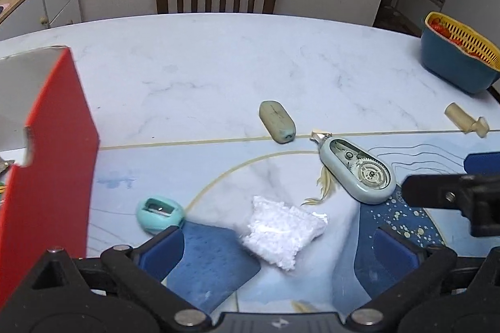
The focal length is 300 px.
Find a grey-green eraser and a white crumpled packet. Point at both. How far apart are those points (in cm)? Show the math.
Grey-green eraser: pixel (277, 121), depth ~ 30.0 cm
White crumpled packet: pixel (282, 234), depth ~ 22.1 cm
Difference in the image plane ~ 9.4 cm
Depth difference = 30.0 - 22.1 = 7.9 cm
Total distance = sqrt(difference in the image plane**2 + depth difference**2) = sqrt(9.4**2 + 7.9**2) = 12.3 cm
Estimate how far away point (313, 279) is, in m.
0.216
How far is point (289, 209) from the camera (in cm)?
23.3
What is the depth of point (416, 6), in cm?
240.7
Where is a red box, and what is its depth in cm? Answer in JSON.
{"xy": [53, 165], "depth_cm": 15.9}
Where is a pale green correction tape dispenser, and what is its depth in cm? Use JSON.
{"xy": [358, 170], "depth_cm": 27.6}
